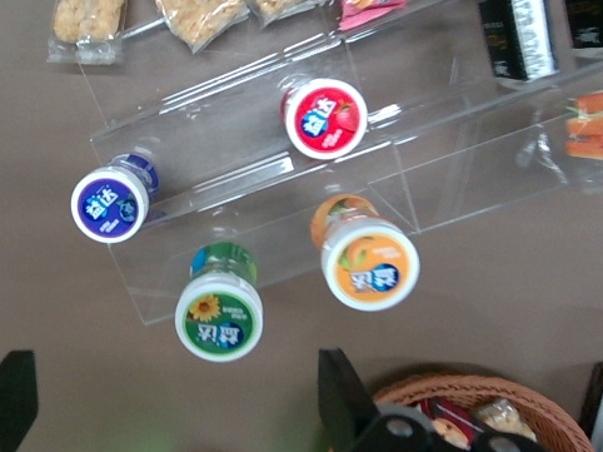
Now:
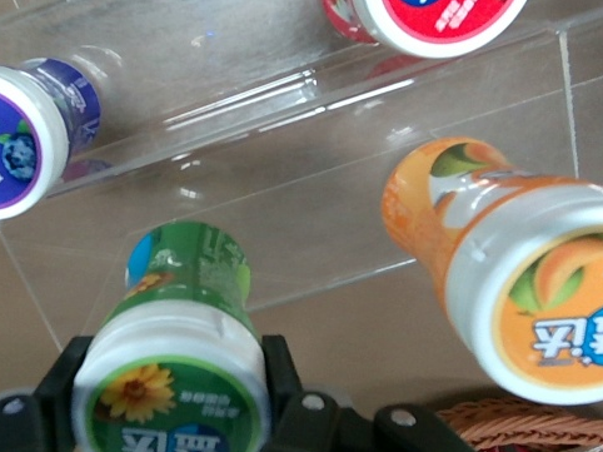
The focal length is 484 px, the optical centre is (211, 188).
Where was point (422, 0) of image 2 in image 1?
[314, 134]
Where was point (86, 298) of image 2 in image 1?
[142, 303]
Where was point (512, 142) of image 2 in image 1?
[421, 189]
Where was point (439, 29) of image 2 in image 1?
[324, 146]
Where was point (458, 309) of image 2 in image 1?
[324, 271]
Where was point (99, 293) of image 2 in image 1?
[150, 299]
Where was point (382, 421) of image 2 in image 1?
on the gripper
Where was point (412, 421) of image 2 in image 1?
on the gripper
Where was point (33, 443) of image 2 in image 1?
on the gripper
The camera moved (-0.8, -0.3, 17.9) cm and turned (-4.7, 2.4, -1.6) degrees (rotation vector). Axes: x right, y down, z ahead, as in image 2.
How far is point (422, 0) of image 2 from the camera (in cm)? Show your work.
In image 1: (314, 134)
Lens distortion: small
Corrected for the turn = (314, 134) rotated by (4.7, -2.4, 1.6) degrees = (296, 97)
Parallax in x = 296 - 422 = -126 px
Pixels from centre = 296 - 211 = 85 px
Depth = (focal length * move right - pixels from centre * move ahead) / parallax = (484 * (-0.8) - 85 * 17.9) / (-126) = (-387.2 - 1521.5) / (-126) = -1908.7 / (-126) = 15.1 cm
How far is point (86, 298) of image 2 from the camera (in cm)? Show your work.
In image 1: (142, 303)
Lens distortion: small
Corrected for the turn = (142, 303) rotated by (4.7, -2.4, 1.6) degrees = (120, 260)
Parallax in y = 260 - 298 = -38 px
Pixels from centre = 260 - 188 = 72 px
Depth = (focal length * move down - pixels from centre * move ahead) / parallax = (484 * (-0.3) - 72 * 17.9) / (-38) = (-145.2 - 1288.8) / (-38) = -1434 / (-38) = 37.7 cm
